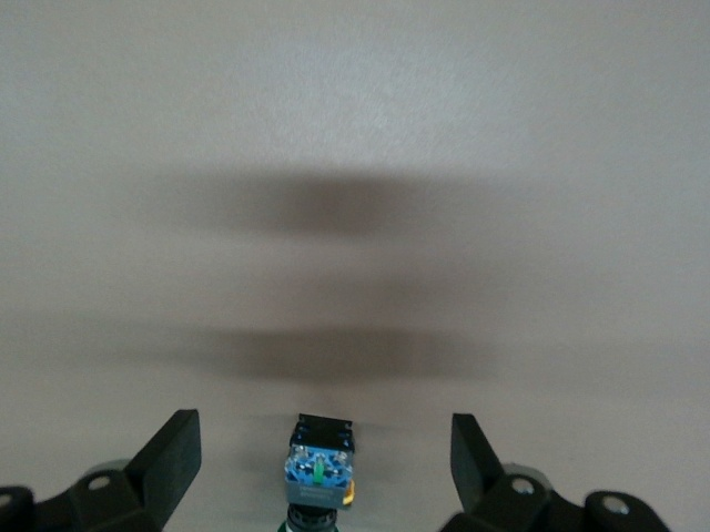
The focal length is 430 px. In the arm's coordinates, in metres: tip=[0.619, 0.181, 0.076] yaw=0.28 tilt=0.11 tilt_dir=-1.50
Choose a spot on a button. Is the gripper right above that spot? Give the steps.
Button: pixel (322, 471)
Spot straight below the gripper: (340, 342)
Error right in the image ≈ -0.010 m
Error up in the image ≈ -0.064 m
Image right, in the arm's axes = (cos(yaw), sin(yaw)) = (cos(0.28), sin(0.28)) = (0.961, 0.276)
Image up, in the arm's axes = (-sin(yaw), cos(yaw)) = (-0.276, 0.961)
Move = error right · image right + error up · image up = -0.010 · (0.961, 0.276) + (-0.064) · (-0.276, 0.961) = (0.008, -0.064) m
New position = tip + move = (0.619, 0.181) + (0.008, -0.064) = (0.627, 0.117) m
Distance to move = √(0.008² + (-0.064)²) = 0.064 m
Lined up (within 0.02 m)? 0.064 ≥ 0.02, so no
